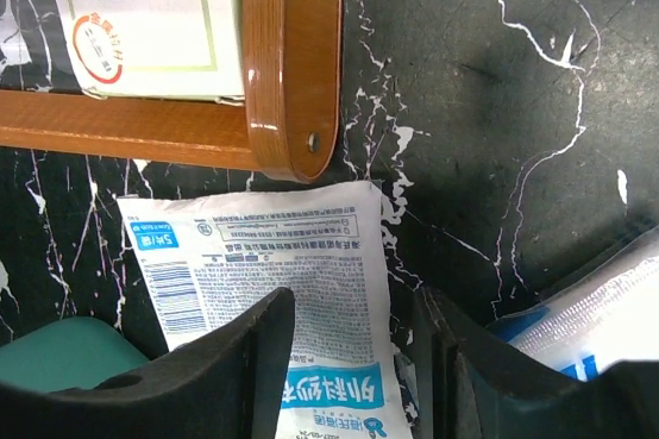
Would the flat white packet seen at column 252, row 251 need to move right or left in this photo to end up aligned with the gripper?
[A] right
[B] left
A
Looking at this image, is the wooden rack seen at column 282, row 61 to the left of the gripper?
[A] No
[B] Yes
B
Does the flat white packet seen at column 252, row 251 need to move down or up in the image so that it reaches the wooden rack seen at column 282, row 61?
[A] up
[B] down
A
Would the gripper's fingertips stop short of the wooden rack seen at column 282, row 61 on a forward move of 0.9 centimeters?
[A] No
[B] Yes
B
